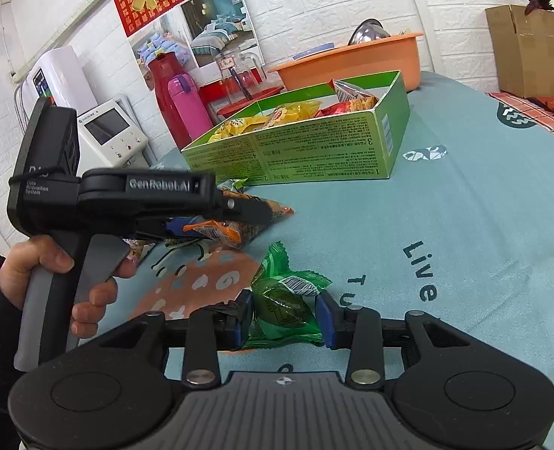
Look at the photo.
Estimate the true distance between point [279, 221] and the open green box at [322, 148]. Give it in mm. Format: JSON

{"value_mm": 79}

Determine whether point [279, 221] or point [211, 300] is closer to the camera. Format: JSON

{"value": "point [211, 300]"}

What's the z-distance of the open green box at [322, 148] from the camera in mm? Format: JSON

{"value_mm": 254}

